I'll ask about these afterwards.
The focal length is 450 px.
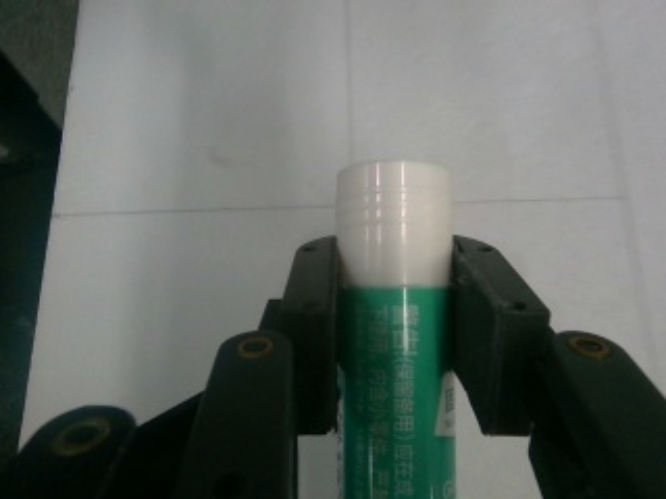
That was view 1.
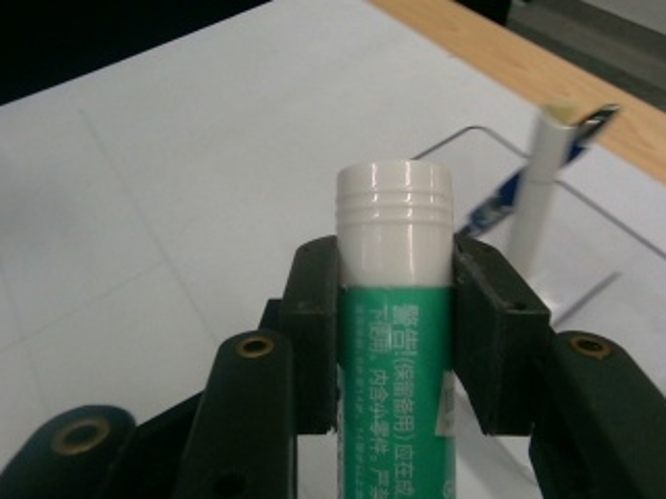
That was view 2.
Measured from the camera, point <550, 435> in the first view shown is 6.1 cm away.
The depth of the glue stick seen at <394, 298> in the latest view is 7.3 cm.
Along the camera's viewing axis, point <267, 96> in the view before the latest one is 16.8 cm out.
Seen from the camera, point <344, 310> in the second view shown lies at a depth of 7.8 cm.
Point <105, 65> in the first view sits 17.7 cm from the camera.
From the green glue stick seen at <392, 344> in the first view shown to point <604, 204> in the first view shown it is 11.6 cm.
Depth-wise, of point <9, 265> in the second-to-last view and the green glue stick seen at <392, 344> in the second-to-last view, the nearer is the green glue stick seen at <392, 344> in the second-to-last view.
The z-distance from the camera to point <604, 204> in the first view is 14.8 cm.
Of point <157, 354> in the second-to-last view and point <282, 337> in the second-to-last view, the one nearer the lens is point <282, 337> in the second-to-last view.
